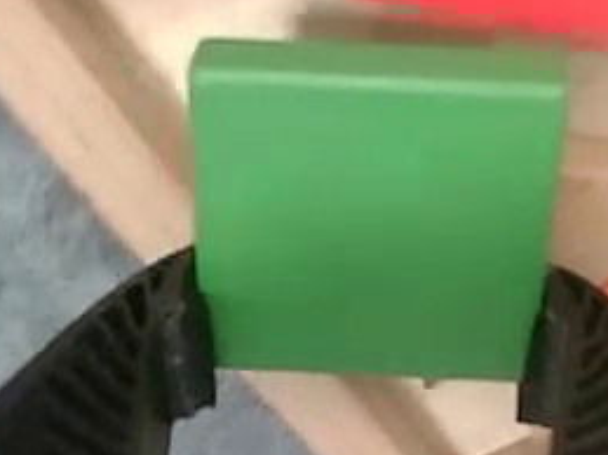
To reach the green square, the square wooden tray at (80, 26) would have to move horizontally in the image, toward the right.
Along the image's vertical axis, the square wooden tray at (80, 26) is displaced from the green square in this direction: up.
